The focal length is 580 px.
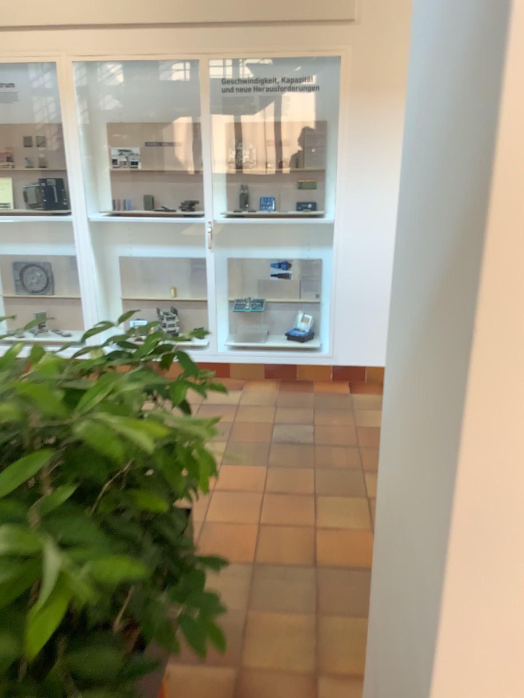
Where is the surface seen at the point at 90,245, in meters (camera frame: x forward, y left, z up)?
(4.34, 1.29, 0.72)

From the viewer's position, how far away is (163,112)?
13.3 feet

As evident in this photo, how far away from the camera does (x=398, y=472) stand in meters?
1.00

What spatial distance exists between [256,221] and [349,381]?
1.32 metres

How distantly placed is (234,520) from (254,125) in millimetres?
2736

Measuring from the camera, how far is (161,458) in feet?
3.51

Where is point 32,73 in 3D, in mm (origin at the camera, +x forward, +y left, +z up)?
(4039, 1601, 1881)

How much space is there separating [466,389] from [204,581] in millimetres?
1736

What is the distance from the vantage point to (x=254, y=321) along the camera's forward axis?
14.5 feet

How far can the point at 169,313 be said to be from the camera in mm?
4496

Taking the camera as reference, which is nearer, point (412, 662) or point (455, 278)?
point (455, 278)

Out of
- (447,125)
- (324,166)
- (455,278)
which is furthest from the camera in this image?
(324,166)

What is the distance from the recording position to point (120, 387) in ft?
3.50

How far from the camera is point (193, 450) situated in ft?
3.74

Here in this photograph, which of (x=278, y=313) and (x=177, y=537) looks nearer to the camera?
(x=177, y=537)

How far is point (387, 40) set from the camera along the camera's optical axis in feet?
11.4

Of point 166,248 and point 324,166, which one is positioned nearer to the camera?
point 324,166

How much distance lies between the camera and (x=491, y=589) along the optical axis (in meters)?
0.67

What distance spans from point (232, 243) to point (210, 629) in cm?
348

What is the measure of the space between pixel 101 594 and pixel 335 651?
1.29 metres

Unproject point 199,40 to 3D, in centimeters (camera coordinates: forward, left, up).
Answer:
(354, 38, 185)

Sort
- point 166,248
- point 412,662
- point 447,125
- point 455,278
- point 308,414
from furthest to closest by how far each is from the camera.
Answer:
point 166,248 > point 308,414 > point 412,662 > point 447,125 > point 455,278

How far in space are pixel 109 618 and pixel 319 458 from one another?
213 cm
